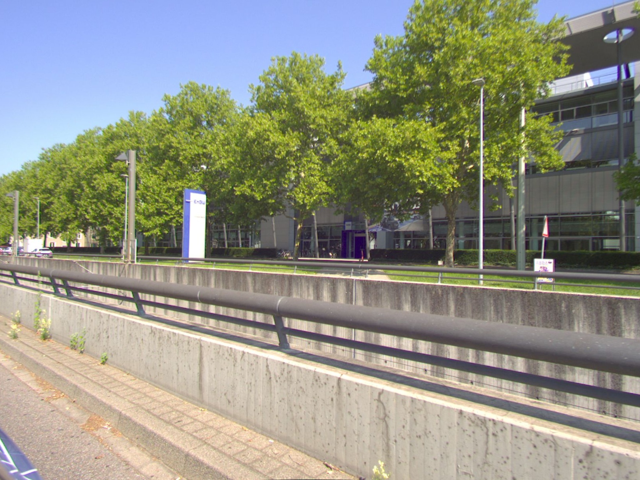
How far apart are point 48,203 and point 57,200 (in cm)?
162

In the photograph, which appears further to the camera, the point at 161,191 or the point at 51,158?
the point at 51,158

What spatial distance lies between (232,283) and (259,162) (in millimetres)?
16948

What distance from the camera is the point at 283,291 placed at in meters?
13.7

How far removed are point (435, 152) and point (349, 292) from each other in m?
10.5

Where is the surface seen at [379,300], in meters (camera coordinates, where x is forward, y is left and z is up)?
(11.22, -1.64, -1.64)

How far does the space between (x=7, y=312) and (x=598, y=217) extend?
43597 millimetres

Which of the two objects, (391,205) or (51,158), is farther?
(51,158)

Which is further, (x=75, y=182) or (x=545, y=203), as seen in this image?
(x=75, y=182)

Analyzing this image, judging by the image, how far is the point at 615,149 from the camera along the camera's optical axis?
3630 cm

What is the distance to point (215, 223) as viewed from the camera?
42.3 metres

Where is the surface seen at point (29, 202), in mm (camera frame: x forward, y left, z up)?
(66624, 49215, 6203)

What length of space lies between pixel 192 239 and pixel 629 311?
3013cm

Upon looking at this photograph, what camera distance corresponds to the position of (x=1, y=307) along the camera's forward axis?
7.66 m

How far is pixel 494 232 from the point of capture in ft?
161

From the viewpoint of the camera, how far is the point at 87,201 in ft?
154

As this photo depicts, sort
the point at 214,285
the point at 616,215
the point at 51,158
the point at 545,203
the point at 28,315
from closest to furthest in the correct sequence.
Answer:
the point at 28,315, the point at 214,285, the point at 616,215, the point at 545,203, the point at 51,158

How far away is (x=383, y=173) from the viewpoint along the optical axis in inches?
823

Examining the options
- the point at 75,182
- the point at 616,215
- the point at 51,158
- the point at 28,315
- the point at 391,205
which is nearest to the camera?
the point at 28,315

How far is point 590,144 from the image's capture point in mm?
37512

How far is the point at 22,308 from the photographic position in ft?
22.1

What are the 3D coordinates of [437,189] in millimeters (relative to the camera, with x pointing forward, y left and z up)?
(24099, -7060, 2976)

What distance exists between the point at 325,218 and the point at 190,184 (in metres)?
25.4
